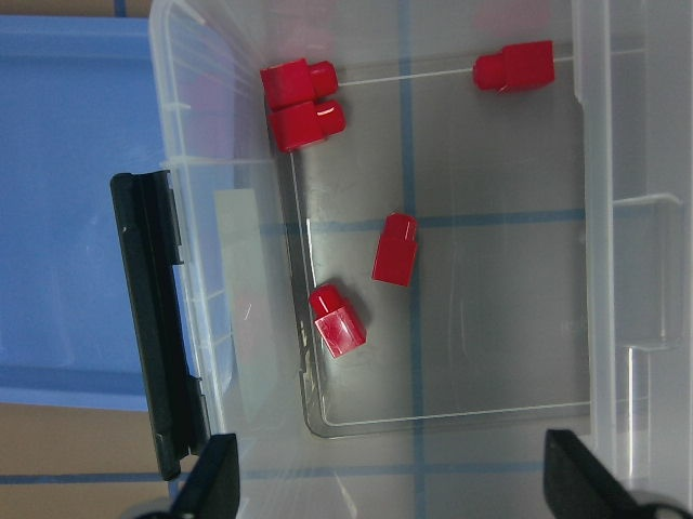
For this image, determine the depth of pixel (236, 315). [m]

0.320 m.

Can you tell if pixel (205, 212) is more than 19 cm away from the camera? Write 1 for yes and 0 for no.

1

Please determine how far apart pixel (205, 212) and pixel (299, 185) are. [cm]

15.6 cm.

